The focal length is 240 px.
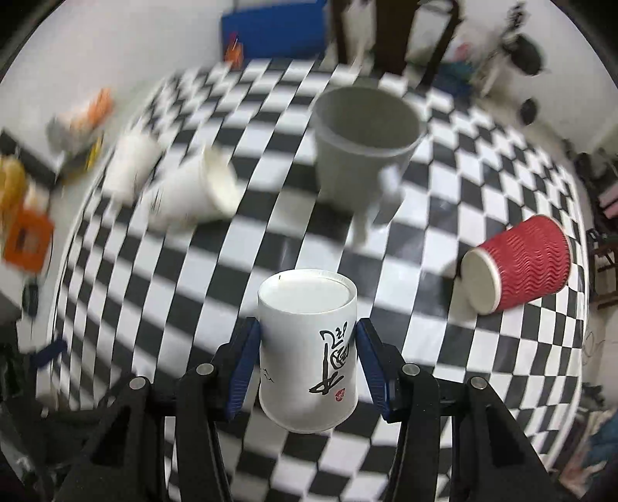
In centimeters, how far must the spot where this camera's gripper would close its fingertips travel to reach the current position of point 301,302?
3.2

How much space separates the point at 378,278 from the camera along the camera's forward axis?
0.685ft

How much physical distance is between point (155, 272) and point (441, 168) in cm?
34.9

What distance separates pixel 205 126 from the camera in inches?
10.84

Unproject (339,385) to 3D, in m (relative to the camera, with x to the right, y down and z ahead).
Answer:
(0.016, 0.060, 0.104)

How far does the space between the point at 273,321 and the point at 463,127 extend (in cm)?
35.8

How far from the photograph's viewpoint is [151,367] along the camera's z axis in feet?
0.657

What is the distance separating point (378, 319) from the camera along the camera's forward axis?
0.200 metres

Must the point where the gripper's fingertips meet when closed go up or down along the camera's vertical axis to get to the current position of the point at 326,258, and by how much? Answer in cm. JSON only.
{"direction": "up", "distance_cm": 4.0}

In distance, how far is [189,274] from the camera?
223 mm

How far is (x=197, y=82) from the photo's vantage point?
0.316 m

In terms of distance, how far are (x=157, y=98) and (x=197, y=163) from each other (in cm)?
35.2

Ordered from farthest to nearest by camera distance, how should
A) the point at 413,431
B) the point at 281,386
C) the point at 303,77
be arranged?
the point at 303,77 > the point at 281,386 > the point at 413,431

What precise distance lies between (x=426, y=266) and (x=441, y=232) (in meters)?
0.042

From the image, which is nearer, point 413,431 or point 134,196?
point 413,431

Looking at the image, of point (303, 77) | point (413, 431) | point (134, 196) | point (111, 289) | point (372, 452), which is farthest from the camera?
point (303, 77)

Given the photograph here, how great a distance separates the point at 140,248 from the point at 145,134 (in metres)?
0.153

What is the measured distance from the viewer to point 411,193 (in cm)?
22.7

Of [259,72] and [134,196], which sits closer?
[134,196]

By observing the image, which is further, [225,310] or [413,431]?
[225,310]

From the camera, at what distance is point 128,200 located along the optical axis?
0.815 ft

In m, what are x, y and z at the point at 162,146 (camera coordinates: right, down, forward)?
(-0.217, -0.173, 0.276)

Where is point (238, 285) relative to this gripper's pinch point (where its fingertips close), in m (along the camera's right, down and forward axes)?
(-0.065, -0.015, 0.087)

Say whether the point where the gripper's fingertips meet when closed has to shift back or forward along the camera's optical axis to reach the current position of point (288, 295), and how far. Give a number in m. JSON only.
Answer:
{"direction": "back", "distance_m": 0.021}

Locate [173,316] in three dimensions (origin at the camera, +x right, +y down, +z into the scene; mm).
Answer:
(-138, 56, 213)

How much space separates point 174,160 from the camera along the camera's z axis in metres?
0.264

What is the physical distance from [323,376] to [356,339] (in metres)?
0.024
